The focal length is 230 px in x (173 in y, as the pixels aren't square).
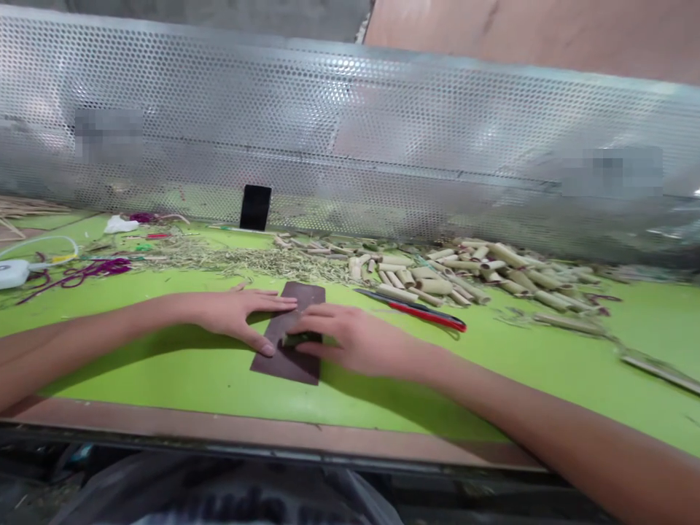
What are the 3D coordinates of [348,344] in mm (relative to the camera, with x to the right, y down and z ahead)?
(-4, 111, 251)

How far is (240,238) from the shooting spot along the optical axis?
556mm

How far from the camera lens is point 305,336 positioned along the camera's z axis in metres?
0.287

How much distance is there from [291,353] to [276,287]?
16.1cm

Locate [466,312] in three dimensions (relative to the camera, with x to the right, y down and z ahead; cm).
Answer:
(19.5, 11.7, 49.9)

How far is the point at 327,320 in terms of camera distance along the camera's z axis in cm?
26.4

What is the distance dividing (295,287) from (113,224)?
468 millimetres

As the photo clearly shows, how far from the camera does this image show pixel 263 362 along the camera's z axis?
10.03 inches

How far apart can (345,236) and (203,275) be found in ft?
1.591

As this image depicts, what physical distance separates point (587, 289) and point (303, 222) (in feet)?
2.491

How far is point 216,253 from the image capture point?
449mm

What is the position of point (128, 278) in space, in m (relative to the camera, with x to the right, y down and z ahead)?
(-0.363, 0.036, 0.299)

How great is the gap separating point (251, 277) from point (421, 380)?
31.0cm

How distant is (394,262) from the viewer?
1.904 ft

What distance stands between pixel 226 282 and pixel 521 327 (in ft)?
1.684

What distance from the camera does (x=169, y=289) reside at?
0.310m

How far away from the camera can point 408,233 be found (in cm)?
87.3

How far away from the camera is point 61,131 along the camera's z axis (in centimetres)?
42.4
